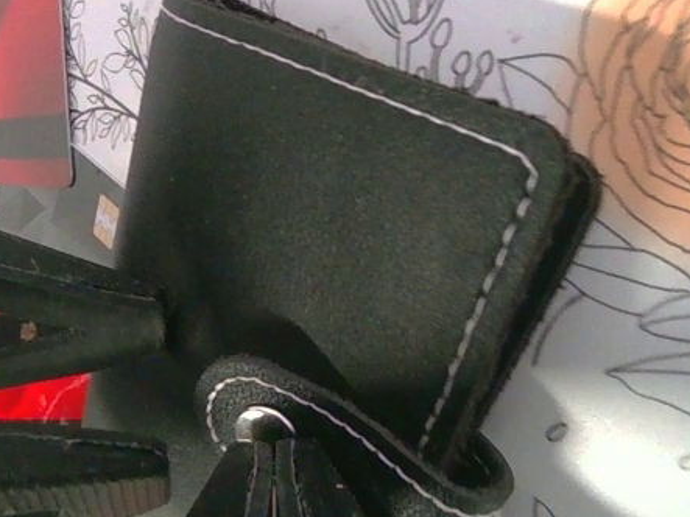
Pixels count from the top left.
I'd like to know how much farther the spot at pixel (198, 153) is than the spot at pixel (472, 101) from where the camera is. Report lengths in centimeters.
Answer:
2.7 cm
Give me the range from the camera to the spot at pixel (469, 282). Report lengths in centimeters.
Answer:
7.7 cm
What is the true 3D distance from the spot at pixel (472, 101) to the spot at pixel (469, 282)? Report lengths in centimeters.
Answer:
2.0 cm
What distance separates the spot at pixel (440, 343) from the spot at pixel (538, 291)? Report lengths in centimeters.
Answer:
1.4 cm
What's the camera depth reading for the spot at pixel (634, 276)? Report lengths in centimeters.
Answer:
8.2 cm
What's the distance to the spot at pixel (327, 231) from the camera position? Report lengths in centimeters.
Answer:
8.8 cm
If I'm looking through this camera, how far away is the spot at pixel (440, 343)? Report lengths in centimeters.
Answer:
8.1 cm
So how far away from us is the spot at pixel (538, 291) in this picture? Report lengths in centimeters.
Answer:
8.4 cm
